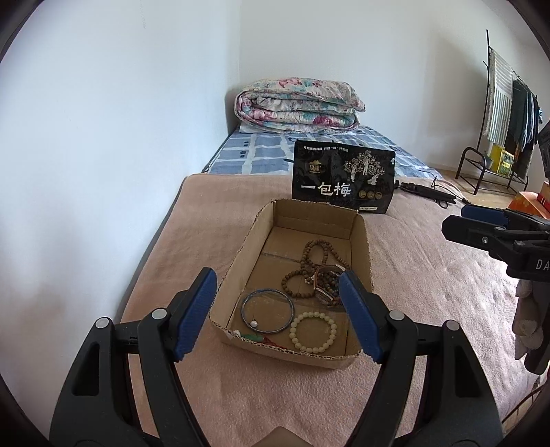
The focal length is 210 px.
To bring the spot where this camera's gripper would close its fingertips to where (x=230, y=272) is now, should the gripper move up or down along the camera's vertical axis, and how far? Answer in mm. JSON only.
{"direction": "down", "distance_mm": 33}

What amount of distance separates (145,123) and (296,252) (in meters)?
0.38

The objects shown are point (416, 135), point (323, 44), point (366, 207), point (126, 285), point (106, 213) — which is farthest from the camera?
point (416, 135)

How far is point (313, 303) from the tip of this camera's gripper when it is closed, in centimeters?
17.7

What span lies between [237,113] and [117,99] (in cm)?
86.9

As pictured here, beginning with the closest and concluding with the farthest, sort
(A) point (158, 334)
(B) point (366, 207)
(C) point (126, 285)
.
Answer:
(A) point (158, 334), (C) point (126, 285), (B) point (366, 207)

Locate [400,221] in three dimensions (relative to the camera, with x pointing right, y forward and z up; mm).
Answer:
(294, 439, -12)

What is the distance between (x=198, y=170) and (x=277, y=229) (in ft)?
1.40

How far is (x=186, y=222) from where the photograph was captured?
42.5cm

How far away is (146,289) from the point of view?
28.0 centimetres

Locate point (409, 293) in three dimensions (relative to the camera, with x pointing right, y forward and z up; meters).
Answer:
(0.217, 0.279, -0.125)

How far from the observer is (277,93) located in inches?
38.42

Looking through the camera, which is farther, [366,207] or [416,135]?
[416,135]

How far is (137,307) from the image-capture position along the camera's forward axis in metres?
0.25

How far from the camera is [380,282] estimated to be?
0.30m

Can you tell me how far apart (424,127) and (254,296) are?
208.7cm

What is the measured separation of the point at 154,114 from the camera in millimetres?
358

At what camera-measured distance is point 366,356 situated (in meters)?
0.21

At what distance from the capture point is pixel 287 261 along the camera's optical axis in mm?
342

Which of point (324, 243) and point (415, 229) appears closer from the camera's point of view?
point (324, 243)

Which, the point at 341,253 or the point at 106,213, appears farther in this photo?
the point at 341,253

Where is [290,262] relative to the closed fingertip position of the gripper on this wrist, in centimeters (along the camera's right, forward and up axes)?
(2.3, 20.8, -3.9)

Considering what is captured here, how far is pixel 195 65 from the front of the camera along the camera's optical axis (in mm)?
519

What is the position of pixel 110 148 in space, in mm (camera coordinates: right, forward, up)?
(-257, 242, 107)

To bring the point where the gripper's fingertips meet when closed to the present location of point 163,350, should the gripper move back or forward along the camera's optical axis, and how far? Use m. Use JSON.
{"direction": "back", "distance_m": 0.077}

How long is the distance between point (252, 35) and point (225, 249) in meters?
1.57

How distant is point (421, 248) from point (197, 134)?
2.338ft
